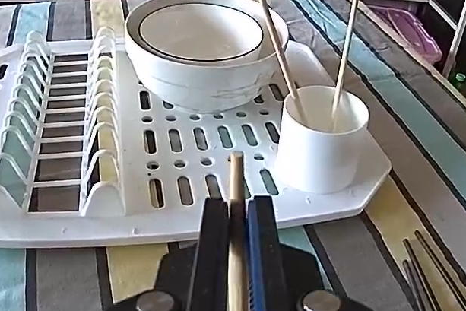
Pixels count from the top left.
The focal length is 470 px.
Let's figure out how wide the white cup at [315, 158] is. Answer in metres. 0.063 meters
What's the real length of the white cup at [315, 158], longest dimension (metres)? 0.089 meters
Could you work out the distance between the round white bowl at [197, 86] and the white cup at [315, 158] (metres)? 0.115 meters
